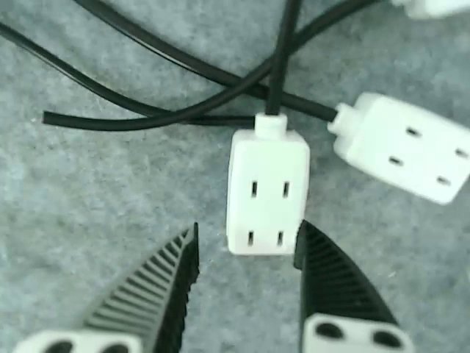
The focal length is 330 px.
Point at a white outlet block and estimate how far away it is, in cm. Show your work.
Location: (268, 191)
Endpoints: (265, 254), (271, 115)
Size in the image = √((271 − 265)² + (254 − 115)²) = 139 px
Real size ≈ 5.6 cm
Distance = focal length × real size ÷ size in the image = 330 × 5.6 ÷ 139 = 13.3 cm
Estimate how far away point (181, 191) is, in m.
0.146
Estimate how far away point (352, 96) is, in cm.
13.7
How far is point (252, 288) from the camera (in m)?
0.166
